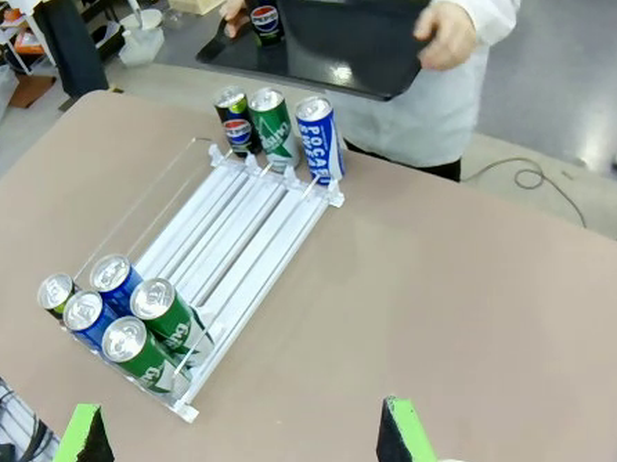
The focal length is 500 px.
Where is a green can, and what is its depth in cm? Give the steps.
Pixel: (158, 303)
Edges: (158, 335), (188, 306)
Apparent span = sqrt((188 - 158)^2 + (335 - 306)^2) = 42 px
Actual span ≈ 4.6 cm
Depth = focal length * actual span / apparent span = 500 * 4.6 / 42 = 54.8 cm
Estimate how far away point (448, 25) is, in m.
0.550
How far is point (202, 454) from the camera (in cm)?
55.6
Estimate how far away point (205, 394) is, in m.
0.600
